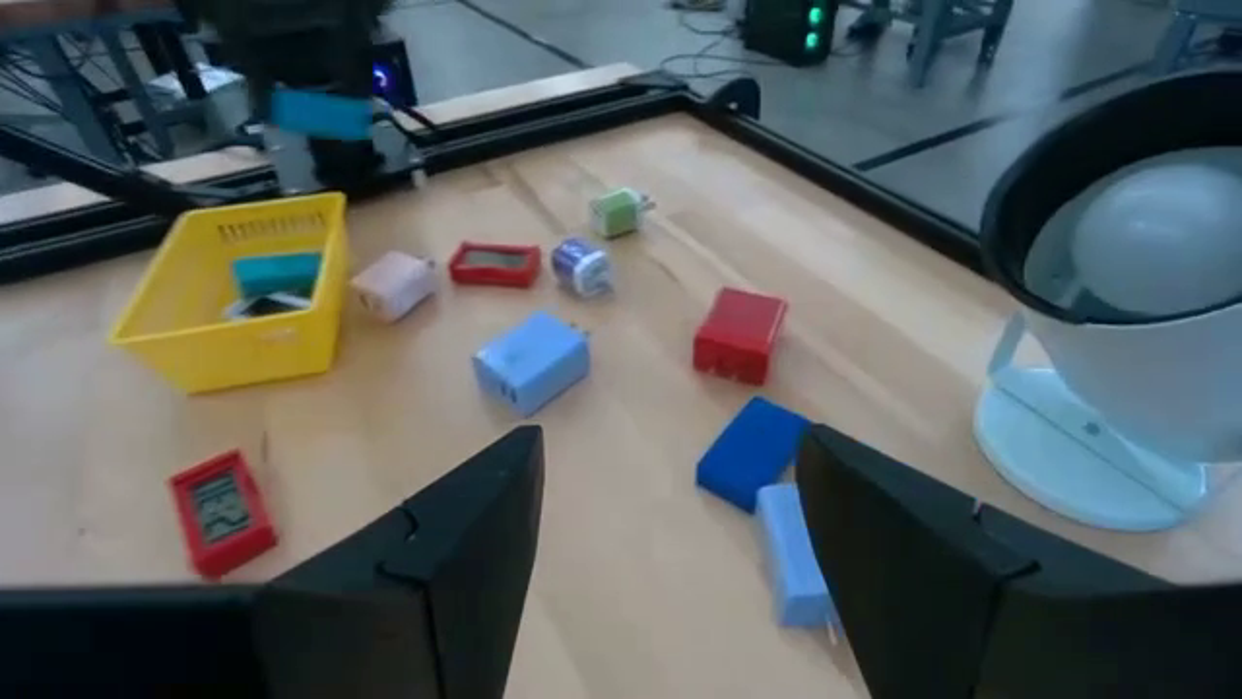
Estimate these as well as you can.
Prompt: If both were identical tools, which would look smaller to this wrist camera, the light blue block at (800,589) or the red block at (734,338)?
Response: the red block

Prompt: A gripper starting at the camera moves straight at a fixed speed. Which of the red block at (734,338) or the light blue block at (800,589) takes less time to reach?
Response: the light blue block

Prompt: After rotating the image 180 degrees, would the red block at (734,338) be shown higher than the light blue block at (800,589)?
Response: no

